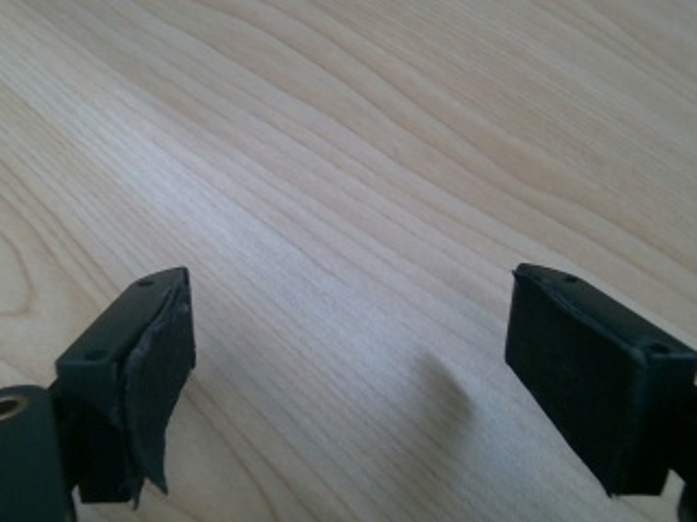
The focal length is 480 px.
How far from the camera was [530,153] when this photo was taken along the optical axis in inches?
6.26

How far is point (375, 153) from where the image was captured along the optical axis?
0.146 meters

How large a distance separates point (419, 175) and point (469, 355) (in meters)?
0.056

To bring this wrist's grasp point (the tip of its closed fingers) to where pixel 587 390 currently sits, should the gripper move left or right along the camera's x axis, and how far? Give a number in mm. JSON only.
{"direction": "right", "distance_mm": 36}

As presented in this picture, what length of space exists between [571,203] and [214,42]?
0.127 meters

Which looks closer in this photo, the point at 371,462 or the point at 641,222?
the point at 371,462

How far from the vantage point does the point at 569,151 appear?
0.534 feet

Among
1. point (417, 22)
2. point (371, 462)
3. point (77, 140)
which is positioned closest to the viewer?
point (371, 462)

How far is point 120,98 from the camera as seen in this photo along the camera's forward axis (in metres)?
0.138

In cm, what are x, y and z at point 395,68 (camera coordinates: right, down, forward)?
(1.6, -6.7, 16.6)

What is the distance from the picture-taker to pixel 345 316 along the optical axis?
12.0cm

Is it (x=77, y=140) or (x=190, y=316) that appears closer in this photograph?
(x=190, y=316)

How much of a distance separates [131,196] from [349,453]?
0.281 feet

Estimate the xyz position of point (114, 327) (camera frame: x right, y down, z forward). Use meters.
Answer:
(-0.034, 0.010, 0.067)

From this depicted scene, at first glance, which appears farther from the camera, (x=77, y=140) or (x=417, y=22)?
(x=417, y=22)

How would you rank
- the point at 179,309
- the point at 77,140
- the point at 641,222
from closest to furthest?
the point at 179,309 < the point at 77,140 < the point at 641,222

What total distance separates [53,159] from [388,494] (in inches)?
4.75

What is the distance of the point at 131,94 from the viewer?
13.9 cm

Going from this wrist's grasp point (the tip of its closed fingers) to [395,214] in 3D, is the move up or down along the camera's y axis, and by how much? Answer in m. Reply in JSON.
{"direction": "up", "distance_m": 0.020}

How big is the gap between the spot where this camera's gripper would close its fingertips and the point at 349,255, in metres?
0.017

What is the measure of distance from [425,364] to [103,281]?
81 mm

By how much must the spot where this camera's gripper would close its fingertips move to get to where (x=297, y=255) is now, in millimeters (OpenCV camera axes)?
(-14, -8, 12)

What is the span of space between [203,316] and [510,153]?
110 millimetres

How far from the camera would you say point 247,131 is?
14.1 centimetres

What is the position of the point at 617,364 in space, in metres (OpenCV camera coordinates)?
(0.037, 0.014, 0.069)

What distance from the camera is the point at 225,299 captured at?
4.54 inches

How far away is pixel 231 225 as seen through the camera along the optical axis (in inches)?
4.93
